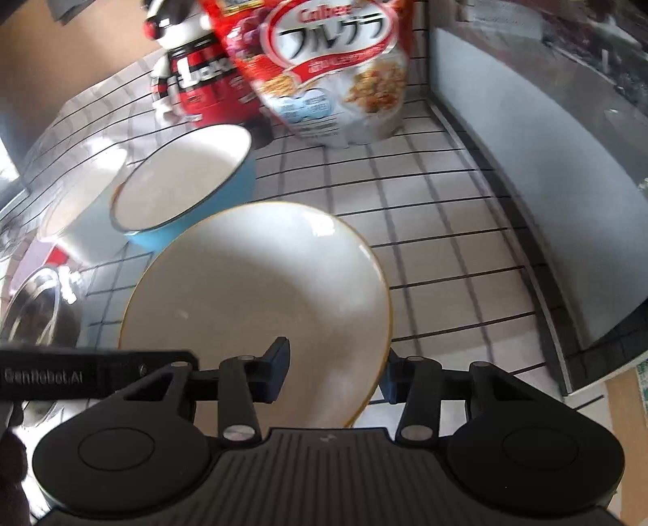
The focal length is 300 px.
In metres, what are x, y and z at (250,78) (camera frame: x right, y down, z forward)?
(-0.078, -0.198, 0.256)

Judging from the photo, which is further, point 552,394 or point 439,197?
point 439,197

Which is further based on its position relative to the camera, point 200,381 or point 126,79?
point 126,79

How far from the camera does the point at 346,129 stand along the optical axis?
291mm

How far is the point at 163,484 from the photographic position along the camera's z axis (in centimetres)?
3.8

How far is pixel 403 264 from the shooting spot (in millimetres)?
220

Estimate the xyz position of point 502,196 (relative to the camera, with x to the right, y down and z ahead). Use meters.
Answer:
(0.136, -0.060, 0.202)

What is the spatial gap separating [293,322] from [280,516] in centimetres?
12.5

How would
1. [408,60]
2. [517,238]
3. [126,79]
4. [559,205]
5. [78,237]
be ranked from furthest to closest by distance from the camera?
[126,79], [408,60], [78,237], [517,238], [559,205]

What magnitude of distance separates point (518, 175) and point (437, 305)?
115 mm

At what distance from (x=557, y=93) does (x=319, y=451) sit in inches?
8.06

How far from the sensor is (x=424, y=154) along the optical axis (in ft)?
0.955

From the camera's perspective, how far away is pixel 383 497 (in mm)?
40

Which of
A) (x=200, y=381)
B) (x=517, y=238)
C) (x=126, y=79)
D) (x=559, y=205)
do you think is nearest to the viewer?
(x=200, y=381)

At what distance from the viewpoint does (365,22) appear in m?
0.226

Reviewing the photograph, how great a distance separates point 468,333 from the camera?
18.2 centimetres

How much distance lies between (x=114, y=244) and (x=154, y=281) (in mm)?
189

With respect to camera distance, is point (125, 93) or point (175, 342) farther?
point (125, 93)

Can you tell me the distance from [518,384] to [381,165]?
0.852ft

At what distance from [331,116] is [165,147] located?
17.3 centimetres

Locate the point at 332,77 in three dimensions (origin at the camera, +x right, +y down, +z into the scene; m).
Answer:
(0.005, -0.189, 0.249)

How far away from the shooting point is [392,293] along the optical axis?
0.209 m

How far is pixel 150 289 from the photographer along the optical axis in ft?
0.504
